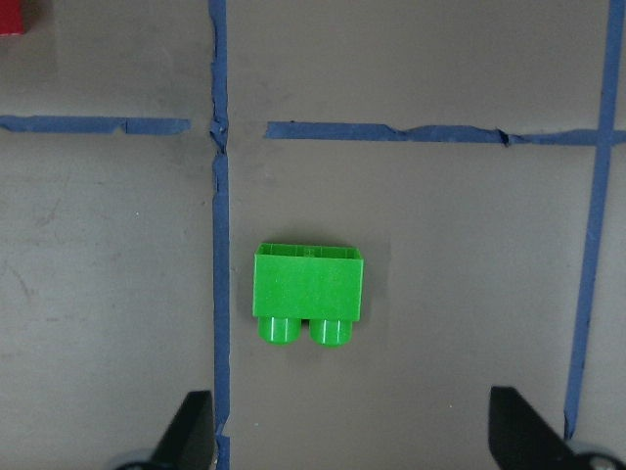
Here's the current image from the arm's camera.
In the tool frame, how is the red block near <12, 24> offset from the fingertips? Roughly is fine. Shift 19 centimetres left, 17 centimetres up and 12 centimetres forward.
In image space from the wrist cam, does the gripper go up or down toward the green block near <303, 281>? Nudge it up.
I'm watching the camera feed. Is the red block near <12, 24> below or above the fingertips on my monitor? In the image, the red block near <12, 24> is above the fingertips.
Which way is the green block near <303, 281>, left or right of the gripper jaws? Looks like left.
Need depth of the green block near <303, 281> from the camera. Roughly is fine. It's about 26 centimetres away.
